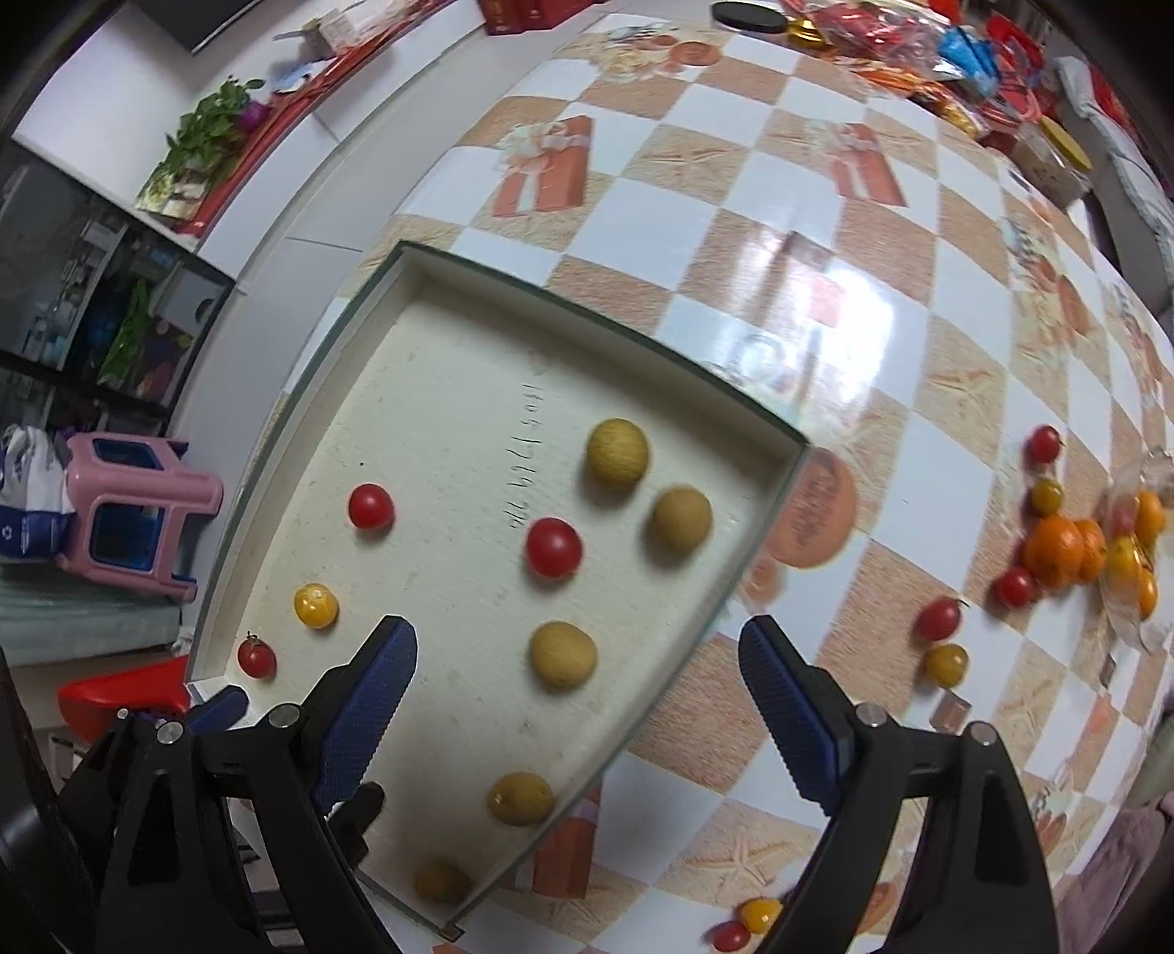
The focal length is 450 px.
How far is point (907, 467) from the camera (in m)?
0.165
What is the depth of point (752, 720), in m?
0.166
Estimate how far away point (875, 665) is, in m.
0.157
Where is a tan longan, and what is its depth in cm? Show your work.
Position in the image: (562, 654)
Opposite edges: (528, 657), (598, 657)
Apparent size = 598 - 528 = 70 px
Actual size ≈ 2.6 cm
Depth = focal length × actual size / apparent size = 450 × 2.6 / 70 = 16.7 cm
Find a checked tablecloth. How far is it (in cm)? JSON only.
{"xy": [734, 191], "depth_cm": 19.6}
